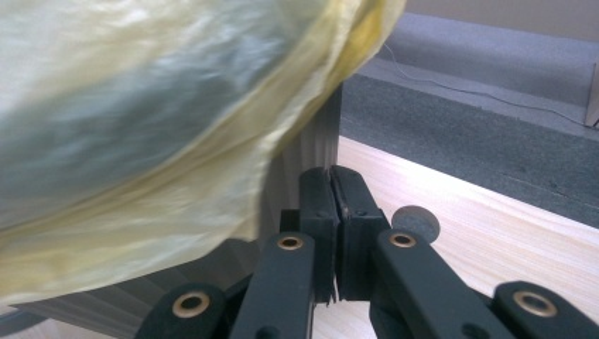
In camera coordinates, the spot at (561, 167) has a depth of 113 cm.
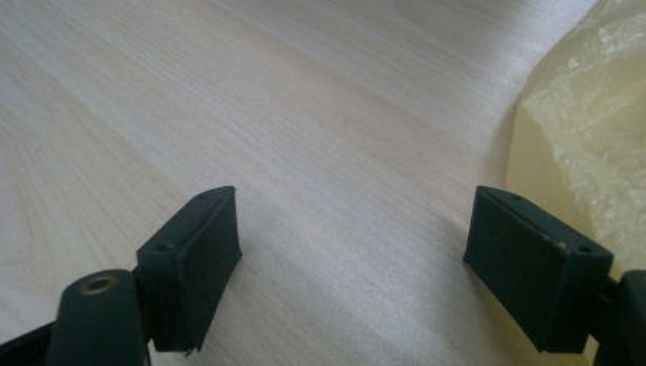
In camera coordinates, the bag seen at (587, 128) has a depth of 11 cm.
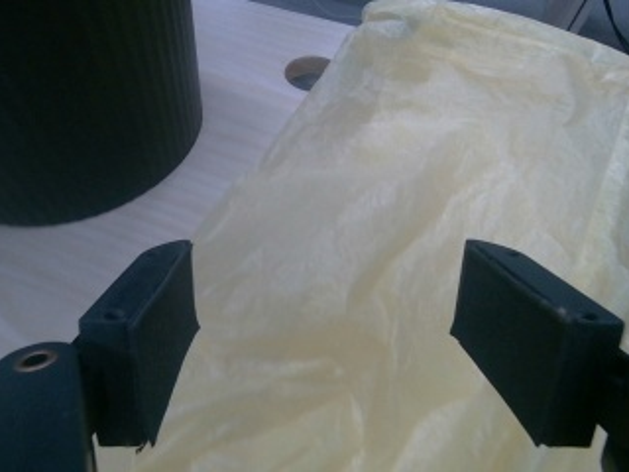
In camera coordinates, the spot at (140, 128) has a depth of 24 cm.
